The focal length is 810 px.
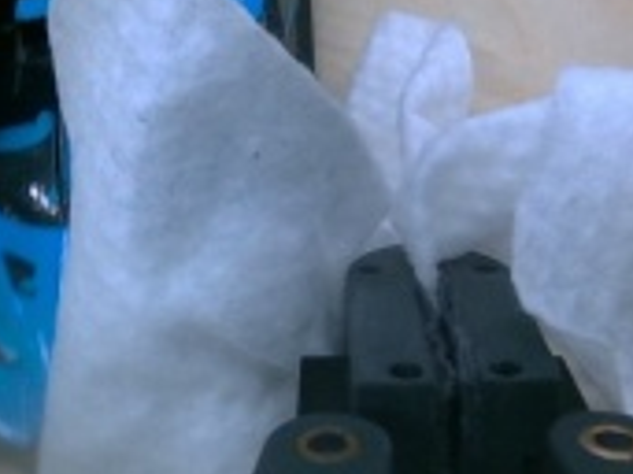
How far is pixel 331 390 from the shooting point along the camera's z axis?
0.077 metres

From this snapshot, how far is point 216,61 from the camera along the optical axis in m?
0.078

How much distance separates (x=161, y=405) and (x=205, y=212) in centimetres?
1.9

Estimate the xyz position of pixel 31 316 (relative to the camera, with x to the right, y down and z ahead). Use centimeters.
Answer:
(-3.8, 1.1, 11.0)

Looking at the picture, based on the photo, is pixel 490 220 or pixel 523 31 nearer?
pixel 490 220

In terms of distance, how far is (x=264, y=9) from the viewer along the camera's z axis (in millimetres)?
116

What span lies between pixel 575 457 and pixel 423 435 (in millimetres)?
14

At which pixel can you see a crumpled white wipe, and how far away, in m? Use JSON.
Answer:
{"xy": [198, 249], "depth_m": 0.080}

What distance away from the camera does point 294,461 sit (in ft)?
0.206

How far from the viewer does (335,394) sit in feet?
0.254

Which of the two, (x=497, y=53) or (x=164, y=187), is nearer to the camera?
(x=164, y=187)

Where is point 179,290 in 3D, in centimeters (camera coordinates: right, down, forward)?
(-1.3, 0.5, 7.8)

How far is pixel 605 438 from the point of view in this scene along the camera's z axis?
65 millimetres

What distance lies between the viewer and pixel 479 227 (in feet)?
0.293

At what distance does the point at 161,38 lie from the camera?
0.255 ft

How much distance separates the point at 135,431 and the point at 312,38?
8.5cm

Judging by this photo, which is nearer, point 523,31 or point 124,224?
point 124,224
